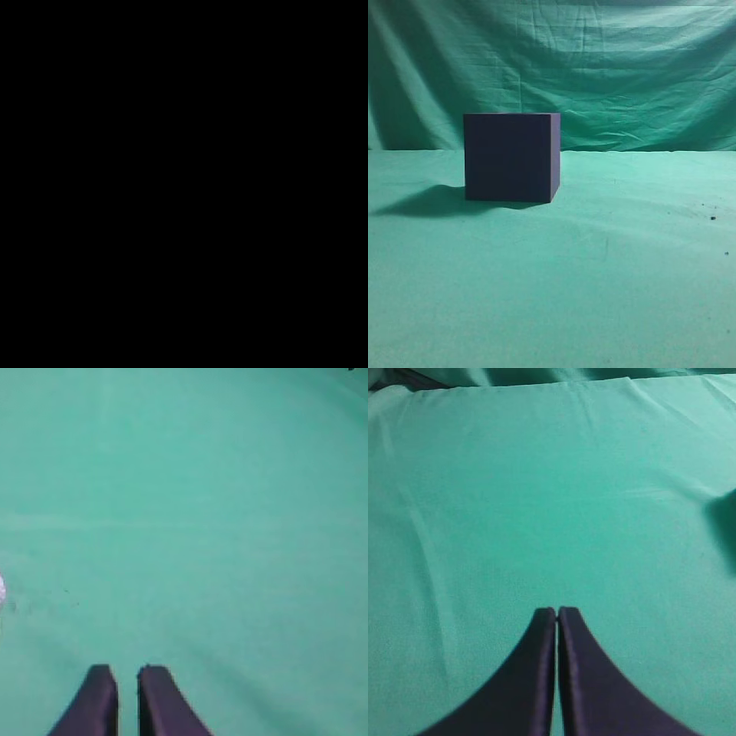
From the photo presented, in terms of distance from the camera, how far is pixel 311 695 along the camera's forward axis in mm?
285

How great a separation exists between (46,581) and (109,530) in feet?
0.209

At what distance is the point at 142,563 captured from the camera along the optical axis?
0.356 meters

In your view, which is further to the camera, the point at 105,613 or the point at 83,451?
the point at 83,451

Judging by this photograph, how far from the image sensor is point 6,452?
0.462 m

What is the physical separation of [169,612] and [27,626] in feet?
0.266

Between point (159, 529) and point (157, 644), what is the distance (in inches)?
4.08

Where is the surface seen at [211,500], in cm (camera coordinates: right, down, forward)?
(2.0, -3.8, 41.3)

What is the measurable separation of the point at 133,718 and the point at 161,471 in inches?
8.87

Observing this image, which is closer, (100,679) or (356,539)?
(100,679)

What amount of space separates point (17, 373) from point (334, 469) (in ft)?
1.153

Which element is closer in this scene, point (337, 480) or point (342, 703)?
point (342, 703)

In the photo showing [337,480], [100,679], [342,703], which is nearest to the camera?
[100,679]

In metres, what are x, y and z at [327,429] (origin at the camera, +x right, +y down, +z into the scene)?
(0.122, -0.106, 0.499)

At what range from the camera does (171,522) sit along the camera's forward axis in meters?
0.392

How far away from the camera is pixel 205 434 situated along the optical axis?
0.490 m

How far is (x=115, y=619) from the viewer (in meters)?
0.317

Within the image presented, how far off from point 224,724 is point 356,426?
328mm

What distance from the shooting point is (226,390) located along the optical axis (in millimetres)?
561

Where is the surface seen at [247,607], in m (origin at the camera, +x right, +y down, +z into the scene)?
(0.037, 0.032, 0.330)

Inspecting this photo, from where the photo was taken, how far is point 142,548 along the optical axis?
36.8cm

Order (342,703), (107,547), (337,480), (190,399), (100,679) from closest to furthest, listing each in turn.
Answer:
(100,679) → (342,703) → (107,547) → (337,480) → (190,399)

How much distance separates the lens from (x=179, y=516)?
0.397m
